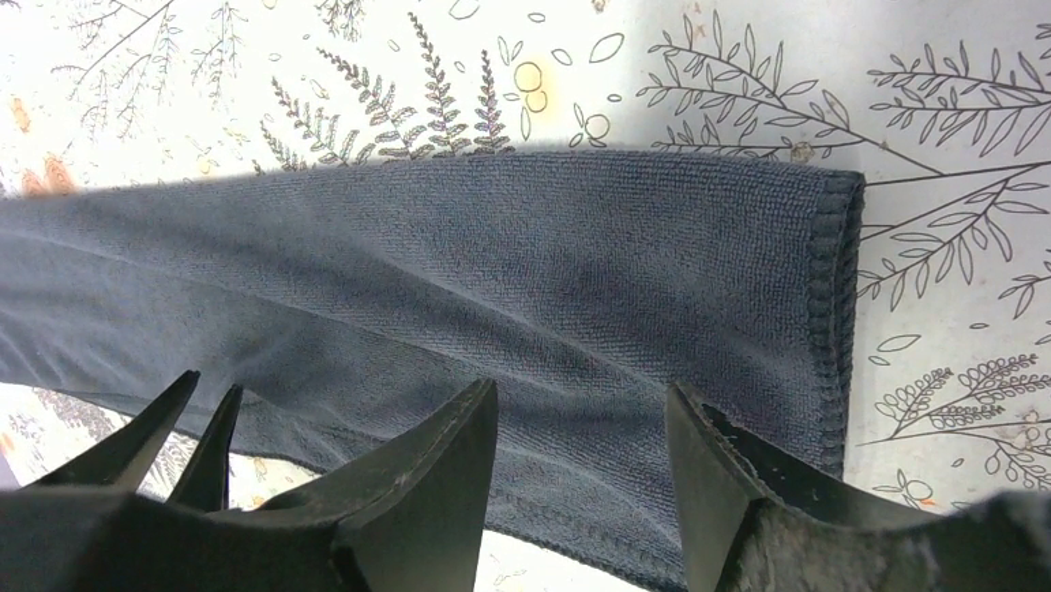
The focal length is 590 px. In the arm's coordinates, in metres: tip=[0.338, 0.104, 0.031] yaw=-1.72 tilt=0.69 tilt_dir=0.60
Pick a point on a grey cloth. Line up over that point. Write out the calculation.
Grey cloth: pixel (592, 276)
Going straight down, the gripper lands at: (630, 345)
Offset right in the picture ≈ -0.014 m
Offset up in the picture ≈ 0.018 m
Picture right, in the arm's axes = (cos(yaw), sin(yaw)) = (cos(-1.72), sin(-1.72)) = (-0.149, -0.989)
Picture up, in the arm's axes = (-sin(yaw), cos(yaw)) = (0.989, -0.149)
Move = offset right * picture right + offset up * picture up = -0.014 * (-0.149, -0.989) + 0.018 * (0.989, -0.149) = (0.020, 0.011) m
Target = tip + move = (0.338, 0.104) + (0.020, 0.011) = (0.358, 0.115) m
Length of the move = sqrt(0.020^2 + 0.011^2) = 0.023 m
Lined up before the move (within 0.02 m)? 0.023 >= 0.02, so no
